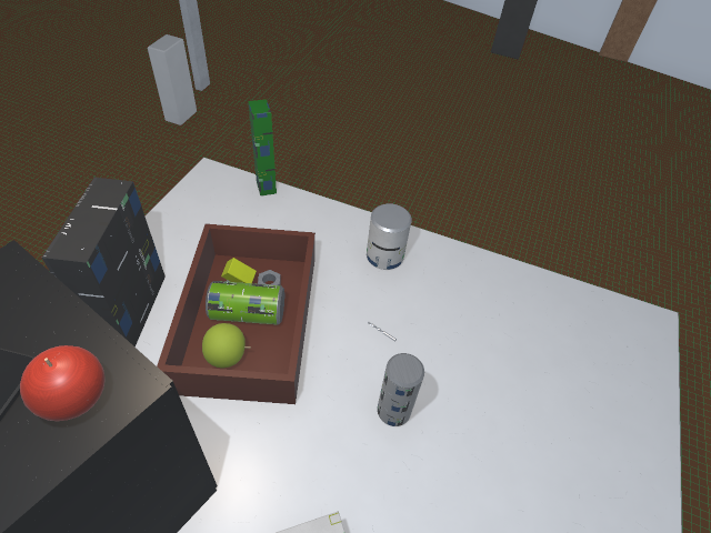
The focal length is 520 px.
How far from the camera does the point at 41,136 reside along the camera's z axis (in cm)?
219.9

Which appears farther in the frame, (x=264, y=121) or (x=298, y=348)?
(x=264, y=121)

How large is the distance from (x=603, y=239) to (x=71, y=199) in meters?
2.06

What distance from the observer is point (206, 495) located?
0.69 metres

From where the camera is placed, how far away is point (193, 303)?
0.87m

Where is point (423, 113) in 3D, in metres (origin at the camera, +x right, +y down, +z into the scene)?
(0.331, -0.739, 2.499)

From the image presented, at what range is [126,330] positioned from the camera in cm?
80.6

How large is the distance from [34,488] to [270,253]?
0.60 meters

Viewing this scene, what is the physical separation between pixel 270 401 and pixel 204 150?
1.66 m

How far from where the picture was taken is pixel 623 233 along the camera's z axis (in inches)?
80.44

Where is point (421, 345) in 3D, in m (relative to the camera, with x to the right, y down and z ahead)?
(0.113, 0.136, 0.886)

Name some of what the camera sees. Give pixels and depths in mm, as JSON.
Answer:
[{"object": "can", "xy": [388, 235], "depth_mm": 916}, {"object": "box", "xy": [109, 255], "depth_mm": 726}]

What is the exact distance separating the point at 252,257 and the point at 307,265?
14.9 cm

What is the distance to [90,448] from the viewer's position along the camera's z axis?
0.44 meters

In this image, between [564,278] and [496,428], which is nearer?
[496,428]

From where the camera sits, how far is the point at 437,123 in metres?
2.45

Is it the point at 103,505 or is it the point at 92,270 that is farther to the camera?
the point at 92,270

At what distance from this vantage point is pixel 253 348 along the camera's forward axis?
2.815ft
